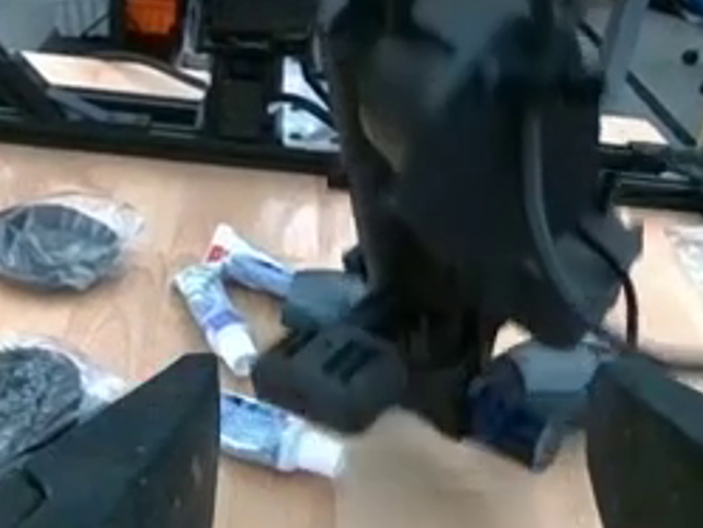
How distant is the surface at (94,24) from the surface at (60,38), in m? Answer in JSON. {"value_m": 0.138}
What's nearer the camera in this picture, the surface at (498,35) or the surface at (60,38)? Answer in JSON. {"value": "surface at (498,35)"}
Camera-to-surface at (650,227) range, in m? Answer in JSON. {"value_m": 0.672}
